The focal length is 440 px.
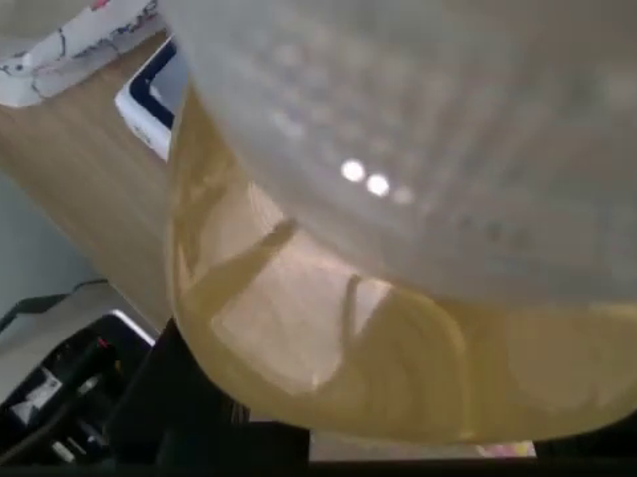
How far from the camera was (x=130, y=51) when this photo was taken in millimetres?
402

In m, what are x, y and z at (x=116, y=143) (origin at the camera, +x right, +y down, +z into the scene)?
(-0.193, -0.090, 0.418)

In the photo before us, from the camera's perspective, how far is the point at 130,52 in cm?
40.2

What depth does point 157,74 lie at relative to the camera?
342 millimetres

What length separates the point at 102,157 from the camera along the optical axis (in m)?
0.414

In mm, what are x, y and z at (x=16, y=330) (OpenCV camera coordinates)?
(-745, 228, 1088)

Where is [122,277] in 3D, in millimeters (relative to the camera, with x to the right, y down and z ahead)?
(-170, 34, 381)

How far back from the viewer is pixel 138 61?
40.8 centimetres

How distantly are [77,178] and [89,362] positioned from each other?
0.822 metres

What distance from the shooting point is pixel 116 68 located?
0.417 m

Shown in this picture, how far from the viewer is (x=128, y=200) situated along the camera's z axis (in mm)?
402

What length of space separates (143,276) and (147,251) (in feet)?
0.074

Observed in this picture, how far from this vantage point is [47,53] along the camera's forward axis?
1.164 ft

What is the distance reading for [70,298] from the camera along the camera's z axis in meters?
1.127
